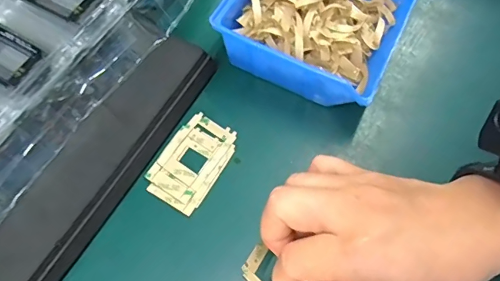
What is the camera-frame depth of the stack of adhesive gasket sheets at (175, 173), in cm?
33.4
